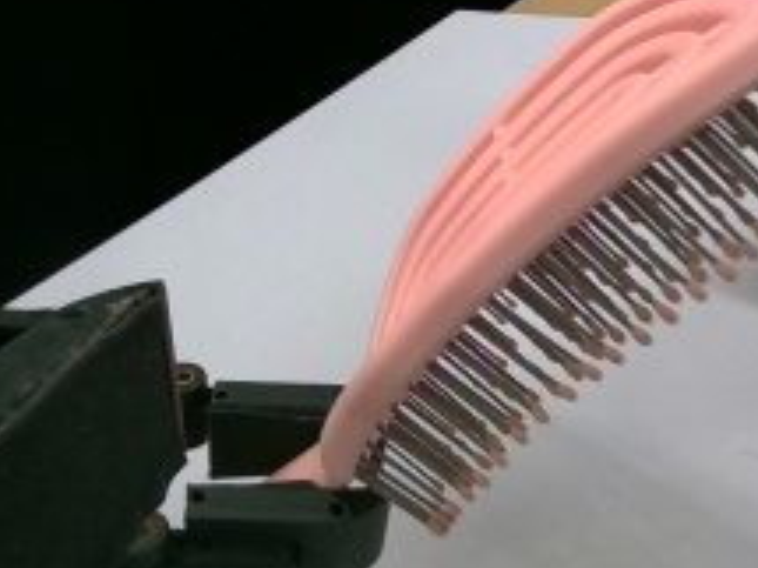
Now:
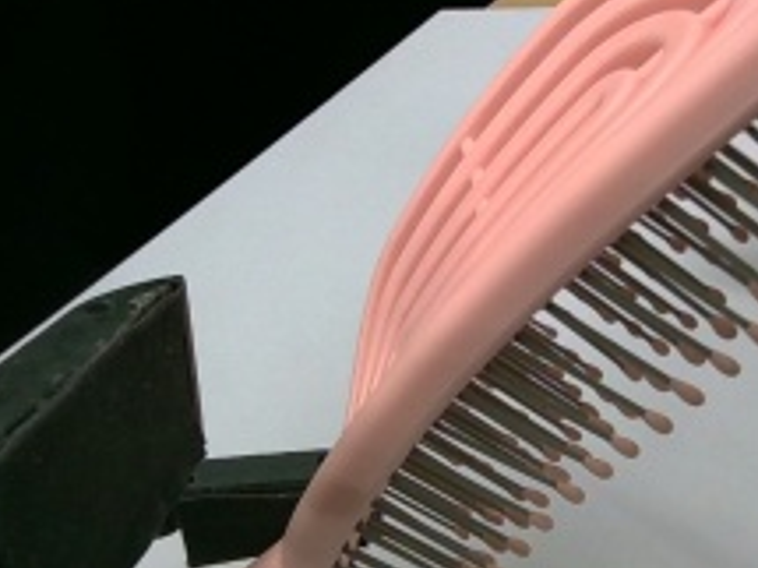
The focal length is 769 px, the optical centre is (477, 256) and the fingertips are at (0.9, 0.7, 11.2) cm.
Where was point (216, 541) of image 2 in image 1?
[241, 457]
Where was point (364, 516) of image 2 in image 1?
[385, 419]
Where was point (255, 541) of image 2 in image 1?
[275, 459]
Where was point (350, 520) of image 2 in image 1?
[373, 422]
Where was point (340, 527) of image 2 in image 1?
[364, 427]
